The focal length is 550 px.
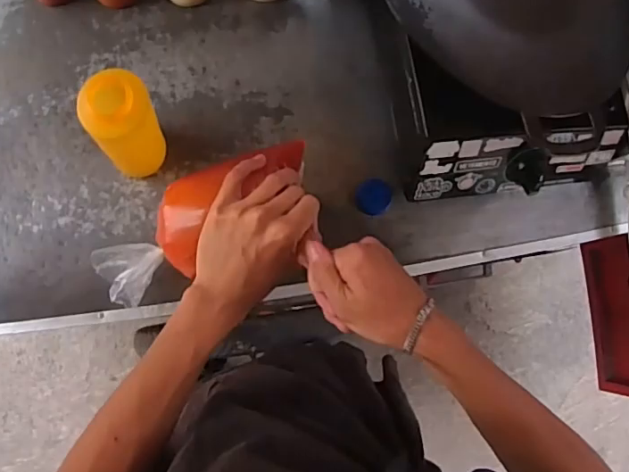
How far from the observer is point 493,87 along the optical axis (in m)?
0.491

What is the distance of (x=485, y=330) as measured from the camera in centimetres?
161.2

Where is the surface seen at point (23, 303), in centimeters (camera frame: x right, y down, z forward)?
(-31.6, 7.6, 53.6)

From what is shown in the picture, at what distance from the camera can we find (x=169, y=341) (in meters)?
0.437

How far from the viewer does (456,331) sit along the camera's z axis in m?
0.423

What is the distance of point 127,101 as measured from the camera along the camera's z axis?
1.313 ft

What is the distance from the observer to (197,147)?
0.584 m

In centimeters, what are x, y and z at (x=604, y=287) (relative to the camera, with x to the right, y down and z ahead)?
(76.5, 14.1, 129.9)

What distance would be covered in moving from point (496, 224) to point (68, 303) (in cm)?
50.1

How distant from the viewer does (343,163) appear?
611 millimetres

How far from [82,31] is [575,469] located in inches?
26.48

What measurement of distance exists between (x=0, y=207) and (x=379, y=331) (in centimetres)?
42.9

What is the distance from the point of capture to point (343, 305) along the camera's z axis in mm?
441

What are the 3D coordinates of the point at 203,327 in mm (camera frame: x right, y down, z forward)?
(-92, 77, 449)

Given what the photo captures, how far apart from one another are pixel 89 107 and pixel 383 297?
0.902 ft

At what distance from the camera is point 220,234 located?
0.462 m
